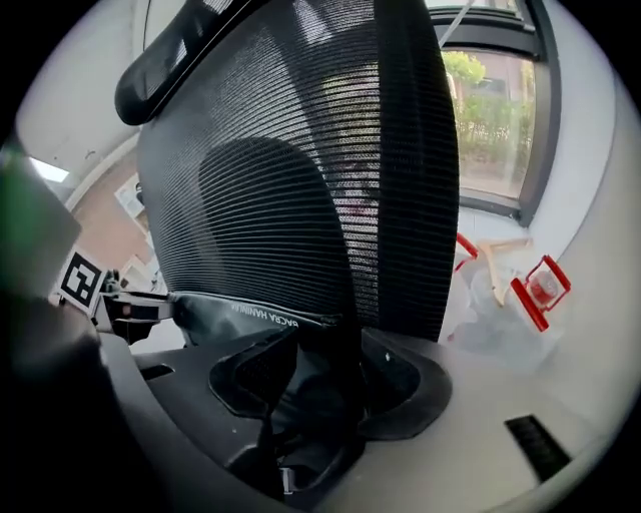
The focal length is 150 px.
[request] depth of the surface at column 465, row 244
Options: 285 mm | 591 mm | 1224 mm
[reply] 285 mm
